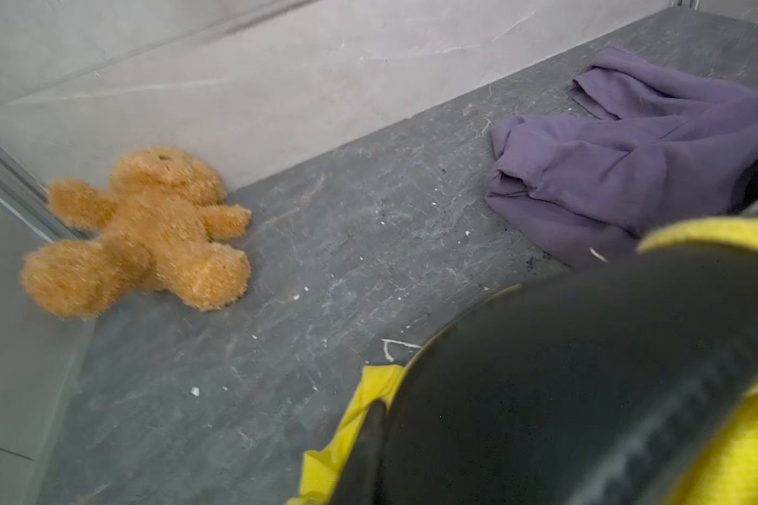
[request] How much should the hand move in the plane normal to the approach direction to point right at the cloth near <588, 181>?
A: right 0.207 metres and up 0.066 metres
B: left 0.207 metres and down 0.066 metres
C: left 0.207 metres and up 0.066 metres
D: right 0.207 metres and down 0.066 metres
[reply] D
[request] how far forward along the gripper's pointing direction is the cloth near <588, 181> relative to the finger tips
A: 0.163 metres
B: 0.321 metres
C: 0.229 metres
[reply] B
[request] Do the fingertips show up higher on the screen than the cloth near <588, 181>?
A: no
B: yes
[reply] A
